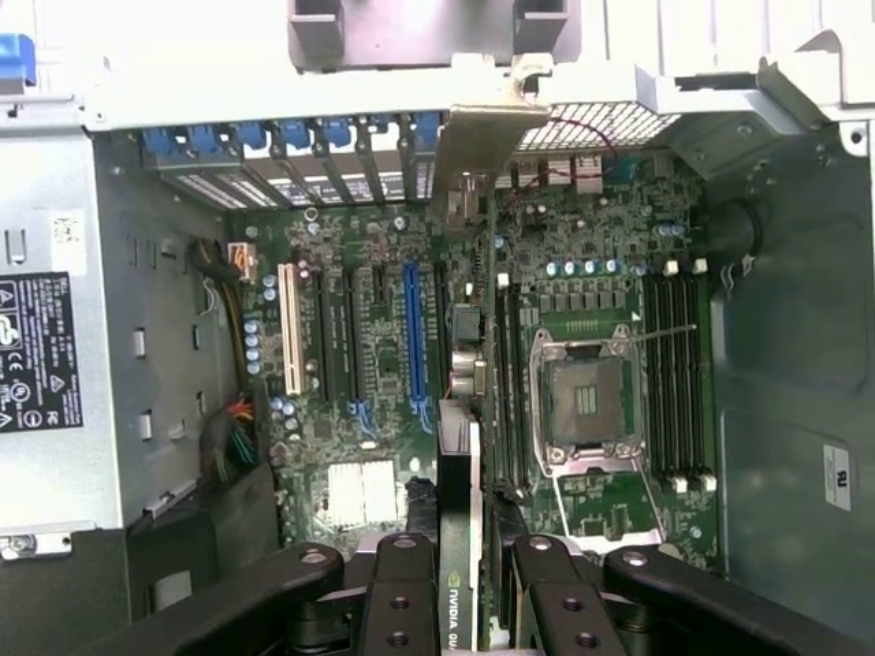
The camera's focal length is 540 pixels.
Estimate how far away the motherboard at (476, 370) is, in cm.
36.9
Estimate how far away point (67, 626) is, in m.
0.219
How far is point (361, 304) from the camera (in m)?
0.365
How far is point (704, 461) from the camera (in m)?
0.373
